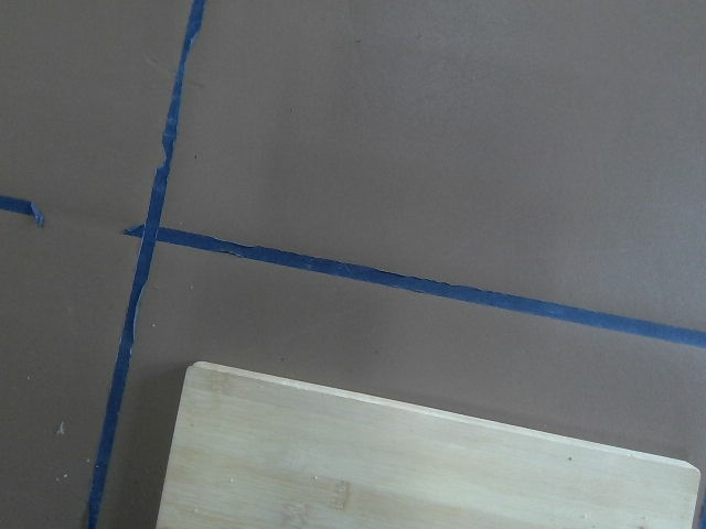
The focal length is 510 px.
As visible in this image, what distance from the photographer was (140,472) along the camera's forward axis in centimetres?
35.5

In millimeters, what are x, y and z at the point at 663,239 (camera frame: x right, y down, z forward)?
(206, -15, 339)

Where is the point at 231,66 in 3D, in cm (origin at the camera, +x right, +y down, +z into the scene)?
(-8.7, -13.9, 36.0)

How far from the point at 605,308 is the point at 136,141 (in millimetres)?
343

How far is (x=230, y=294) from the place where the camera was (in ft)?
1.166

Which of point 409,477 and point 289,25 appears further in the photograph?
point 289,25

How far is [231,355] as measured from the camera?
0.354 metres

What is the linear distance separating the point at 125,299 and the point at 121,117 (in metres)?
0.130

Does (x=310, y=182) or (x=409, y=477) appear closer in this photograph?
(x=409, y=477)

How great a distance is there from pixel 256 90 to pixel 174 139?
2.65 inches

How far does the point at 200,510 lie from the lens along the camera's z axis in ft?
1.097

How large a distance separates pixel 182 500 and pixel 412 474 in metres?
0.152

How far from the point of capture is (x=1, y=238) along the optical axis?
1.204ft

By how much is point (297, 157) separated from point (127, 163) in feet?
0.400

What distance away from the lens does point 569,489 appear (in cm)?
32.3

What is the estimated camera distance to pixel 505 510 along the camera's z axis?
32.5 centimetres

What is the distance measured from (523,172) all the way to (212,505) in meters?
0.303

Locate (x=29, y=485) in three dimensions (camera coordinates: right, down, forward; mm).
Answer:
(-230, 158, 360)

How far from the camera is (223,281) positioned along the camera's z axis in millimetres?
356

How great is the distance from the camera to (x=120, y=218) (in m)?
0.362
